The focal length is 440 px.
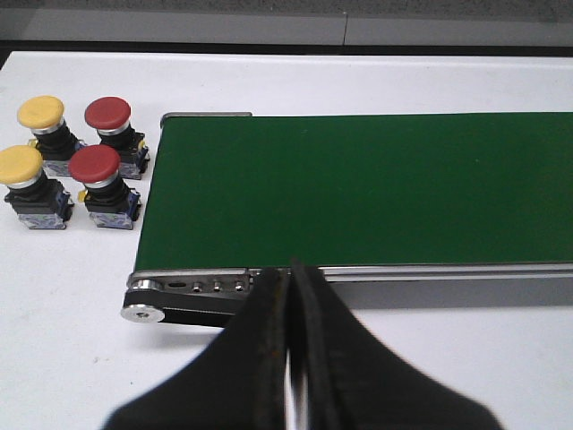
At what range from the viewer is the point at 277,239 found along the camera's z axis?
312mm

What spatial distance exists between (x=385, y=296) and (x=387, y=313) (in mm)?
14

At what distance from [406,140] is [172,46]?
0.340 meters

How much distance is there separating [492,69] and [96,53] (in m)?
0.491

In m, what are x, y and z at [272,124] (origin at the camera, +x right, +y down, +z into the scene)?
(-0.013, -0.062, 0.383)

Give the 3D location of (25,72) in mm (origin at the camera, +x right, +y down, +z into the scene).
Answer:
(-311, -146, 527)

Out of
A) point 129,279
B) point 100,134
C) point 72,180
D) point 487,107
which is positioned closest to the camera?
point 129,279

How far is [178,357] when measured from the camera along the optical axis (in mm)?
330

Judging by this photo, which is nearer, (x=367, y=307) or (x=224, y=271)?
(x=224, y=271)

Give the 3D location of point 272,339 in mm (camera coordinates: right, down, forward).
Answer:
(-3, 25, 76)

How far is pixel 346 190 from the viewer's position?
13.38 inches

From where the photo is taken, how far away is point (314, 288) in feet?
0.332

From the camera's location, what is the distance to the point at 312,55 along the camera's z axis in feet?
1.830

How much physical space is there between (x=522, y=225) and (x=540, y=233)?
13 mm

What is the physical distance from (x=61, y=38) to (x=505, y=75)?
1.798 ft

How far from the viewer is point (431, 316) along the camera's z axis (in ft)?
1.156

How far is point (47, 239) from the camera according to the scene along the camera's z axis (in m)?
0.389

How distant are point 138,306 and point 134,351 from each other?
0.075m

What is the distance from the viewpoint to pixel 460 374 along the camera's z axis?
32.6 cm

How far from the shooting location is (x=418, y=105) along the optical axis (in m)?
0.504

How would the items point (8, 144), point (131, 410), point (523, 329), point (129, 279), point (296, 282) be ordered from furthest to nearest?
point (8, 144) > point (523, 329) > point (129, 279) > point (296, 282) > point (131, 410)

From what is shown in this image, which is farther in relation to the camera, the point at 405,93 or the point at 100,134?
the point at 405,93

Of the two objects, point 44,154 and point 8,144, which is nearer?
point 44,154
